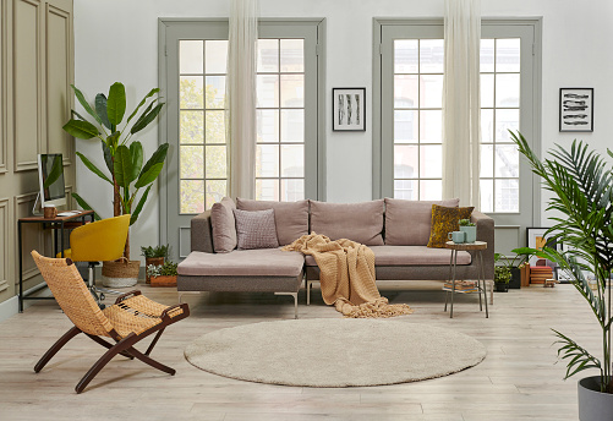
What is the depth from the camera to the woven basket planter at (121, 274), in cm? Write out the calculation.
Edge pixels: (101, 272), (139, 272)
Physical size across the view ≈ 35.9 cm
Apparent size = 139 − 101 = 38 px
Focal length ≈ 830 px
Distance from the camera = focal length × physical size / apparent size = 830 × 35.9 / 38 = 784.1 cm
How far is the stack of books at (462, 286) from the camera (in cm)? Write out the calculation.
Edge pixels: (442, 287), (478, 287)
Physical size across the view ≈ 29.3 cm
Apparent size = 478 − 442 = 36 px
Distance from the camera = focal length × physical size / apparent size = 830 × 29.3 / 36 = 675.5 cm
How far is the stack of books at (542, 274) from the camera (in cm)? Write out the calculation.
Edge pixels: (529, 275), (553, 275)
Physical size across the view ≈ 22.7 cm
Apparent size = 553 − 529 = 24 px
Distance from the camera = focal length × physical size / apparent size = 830 × 22.7 / 24 = 785.0 cm
